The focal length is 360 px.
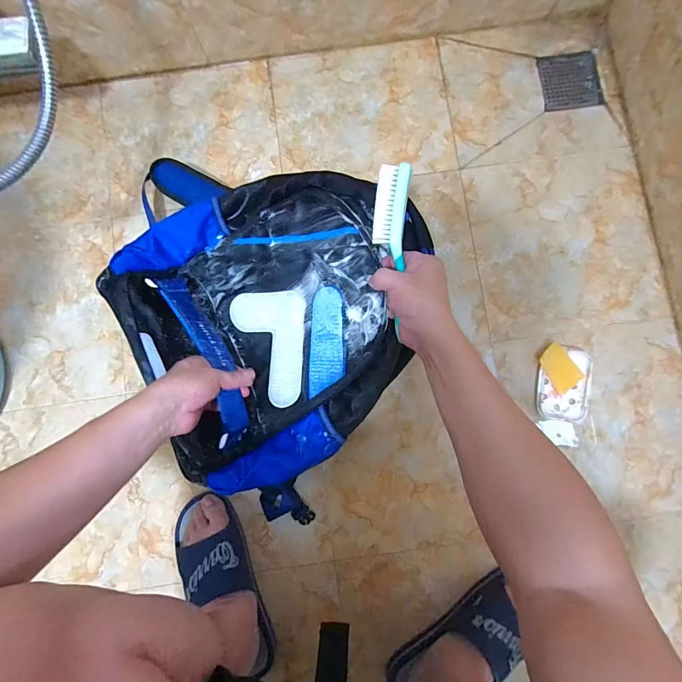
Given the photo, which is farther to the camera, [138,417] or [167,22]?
[167,22]

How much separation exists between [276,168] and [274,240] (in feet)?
0.617

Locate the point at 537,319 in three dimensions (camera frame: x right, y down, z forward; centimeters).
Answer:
(31.6, -3.5, 58.4)

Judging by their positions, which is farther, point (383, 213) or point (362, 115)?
point (362, 115)

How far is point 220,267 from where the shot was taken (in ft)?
1.728

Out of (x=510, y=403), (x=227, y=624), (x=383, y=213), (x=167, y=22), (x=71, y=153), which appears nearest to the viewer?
(x=510, y=403)

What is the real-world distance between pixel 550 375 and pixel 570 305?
4.68 inches

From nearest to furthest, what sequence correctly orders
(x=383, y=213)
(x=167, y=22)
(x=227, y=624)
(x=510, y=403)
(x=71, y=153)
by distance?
(x=510, y=403) < (x=383, y=213) < (x=227, y=624) < (x=167, y=22) < (x=71, y=153)

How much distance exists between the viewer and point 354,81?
628 millimetres

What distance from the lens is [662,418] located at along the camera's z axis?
565 millimetres

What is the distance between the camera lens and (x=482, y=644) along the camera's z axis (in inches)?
18.74

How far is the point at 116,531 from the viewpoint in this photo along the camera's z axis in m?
0.563

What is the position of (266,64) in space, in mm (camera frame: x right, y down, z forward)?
(-130, -481, 633)

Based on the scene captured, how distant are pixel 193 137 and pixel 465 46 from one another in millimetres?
494

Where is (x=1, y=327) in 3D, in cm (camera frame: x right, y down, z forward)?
(-55.8, -2.2, 59.8)

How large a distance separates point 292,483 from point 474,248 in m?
0.477

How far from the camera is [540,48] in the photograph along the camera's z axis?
0.629 m

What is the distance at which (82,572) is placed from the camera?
55.7cm

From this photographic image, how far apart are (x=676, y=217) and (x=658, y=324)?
0.163 metres

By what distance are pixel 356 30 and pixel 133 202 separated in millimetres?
471

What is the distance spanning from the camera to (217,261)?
1.733 feet

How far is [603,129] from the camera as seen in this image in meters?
0.610

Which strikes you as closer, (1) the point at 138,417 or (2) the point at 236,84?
(1) the point at 138,417
